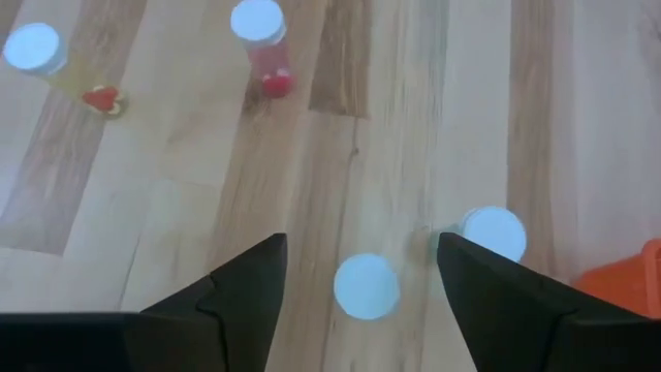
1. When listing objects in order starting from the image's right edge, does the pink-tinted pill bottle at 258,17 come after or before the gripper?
After.
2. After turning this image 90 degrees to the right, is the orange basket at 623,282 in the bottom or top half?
Bottom.
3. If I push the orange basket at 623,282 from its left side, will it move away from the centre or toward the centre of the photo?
Away from the centre.
